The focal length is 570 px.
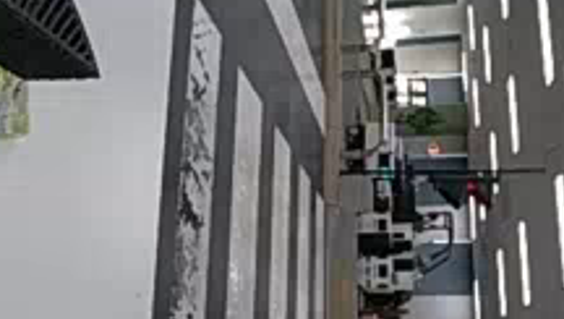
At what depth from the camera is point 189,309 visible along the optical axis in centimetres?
259.9

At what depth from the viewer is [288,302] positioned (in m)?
4.54

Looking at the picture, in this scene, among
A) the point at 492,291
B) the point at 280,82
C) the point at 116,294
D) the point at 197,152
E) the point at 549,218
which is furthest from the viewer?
the point at 492,291

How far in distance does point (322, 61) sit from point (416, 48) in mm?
7510

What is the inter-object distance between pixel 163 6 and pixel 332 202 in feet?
19.85

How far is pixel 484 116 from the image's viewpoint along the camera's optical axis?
1165.1cm

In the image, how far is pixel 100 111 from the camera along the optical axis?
0.56 meters

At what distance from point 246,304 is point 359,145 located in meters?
4.67

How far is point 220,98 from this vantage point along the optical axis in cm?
323.2

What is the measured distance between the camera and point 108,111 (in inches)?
22.54

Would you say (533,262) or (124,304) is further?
(533,262)

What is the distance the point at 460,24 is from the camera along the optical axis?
13534 mm

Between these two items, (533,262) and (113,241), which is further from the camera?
(533,262)

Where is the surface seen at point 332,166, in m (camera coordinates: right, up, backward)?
(0.606, -0.087, -6.741)

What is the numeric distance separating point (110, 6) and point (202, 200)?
7.574 feet

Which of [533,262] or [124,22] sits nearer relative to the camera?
[124,22]

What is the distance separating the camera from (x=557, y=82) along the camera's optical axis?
641.1cm

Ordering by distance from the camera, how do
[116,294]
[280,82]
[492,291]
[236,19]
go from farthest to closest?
[492,291], [280,82], [236,19], [116,294]

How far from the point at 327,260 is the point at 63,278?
6364 millimetres

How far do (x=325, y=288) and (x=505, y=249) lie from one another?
15.511 feet

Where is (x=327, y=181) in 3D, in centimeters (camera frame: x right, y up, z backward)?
(53.7, -26.9, -663.8)

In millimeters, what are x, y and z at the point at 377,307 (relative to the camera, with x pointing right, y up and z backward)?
(1731, -2683, -10051)

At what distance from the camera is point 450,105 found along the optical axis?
43.988 ft
